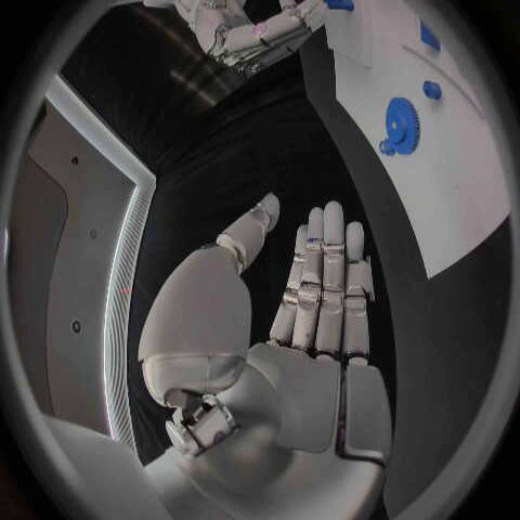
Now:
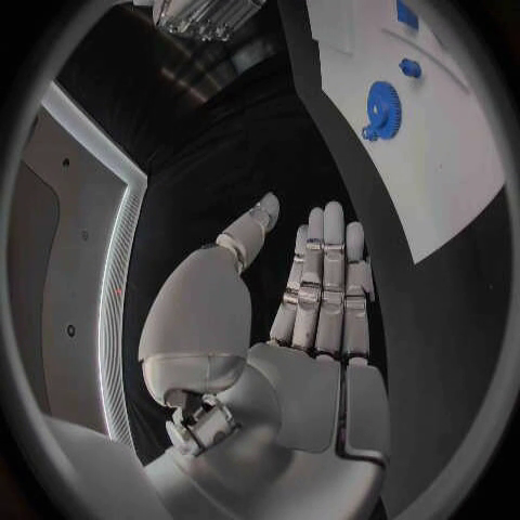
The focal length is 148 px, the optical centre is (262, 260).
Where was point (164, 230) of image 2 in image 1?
[172, 231]
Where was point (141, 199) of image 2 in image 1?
[150, 200]
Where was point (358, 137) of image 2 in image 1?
[374, 150]
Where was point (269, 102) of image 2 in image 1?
[278, 106]
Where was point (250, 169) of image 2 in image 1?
[260, 173]
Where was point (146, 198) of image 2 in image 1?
[155, 199]
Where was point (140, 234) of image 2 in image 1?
[148, 234]
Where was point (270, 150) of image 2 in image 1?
[280, 154]
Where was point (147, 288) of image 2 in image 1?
[154, 289]
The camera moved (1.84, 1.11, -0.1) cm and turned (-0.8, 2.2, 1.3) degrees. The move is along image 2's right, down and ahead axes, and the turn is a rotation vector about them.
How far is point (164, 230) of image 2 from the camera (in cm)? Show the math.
Match in image 1: (172, 231)
Lens distortion: too large to triangulate
Depth: about 96.3 cm
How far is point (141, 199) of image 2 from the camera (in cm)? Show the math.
Match in image 1: (150, 200)
Lens distortion: too large to triangulate
Depth: about 122.9 cm
